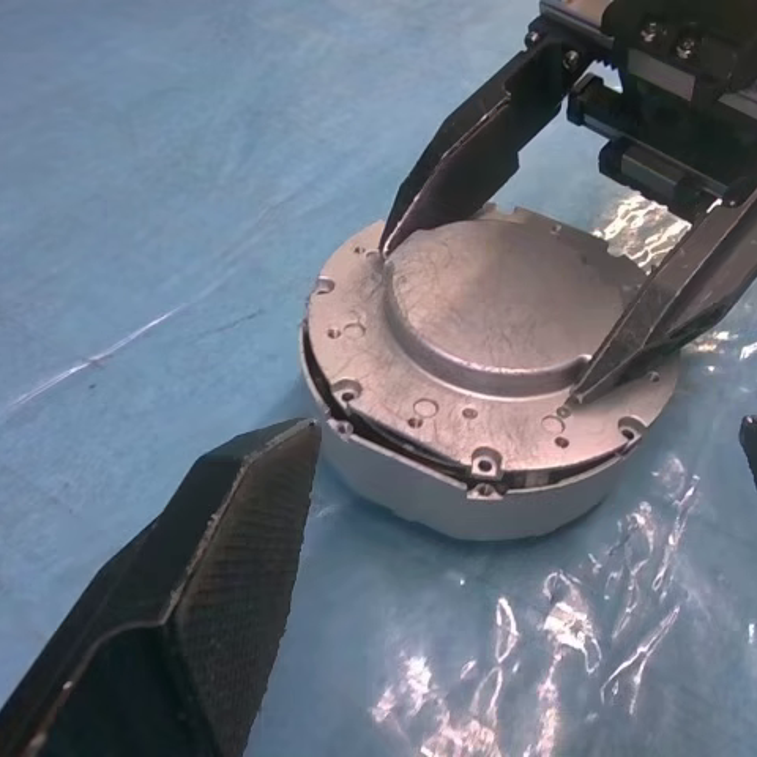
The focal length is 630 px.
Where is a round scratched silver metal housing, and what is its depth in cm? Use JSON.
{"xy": [448, 347], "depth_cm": 13.9}
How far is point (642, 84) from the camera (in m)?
0.165
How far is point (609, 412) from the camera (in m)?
0.139
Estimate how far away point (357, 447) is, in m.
0.137
